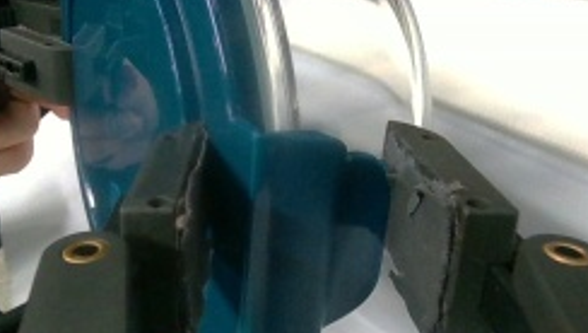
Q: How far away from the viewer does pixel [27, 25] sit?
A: ~246 mm
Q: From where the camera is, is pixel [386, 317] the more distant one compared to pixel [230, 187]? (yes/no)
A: yes
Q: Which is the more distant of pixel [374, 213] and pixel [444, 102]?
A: pixel [444, 102]
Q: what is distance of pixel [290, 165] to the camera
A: ~83 mm
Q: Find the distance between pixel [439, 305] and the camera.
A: ~78 mm
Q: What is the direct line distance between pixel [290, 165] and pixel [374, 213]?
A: ~23 mm
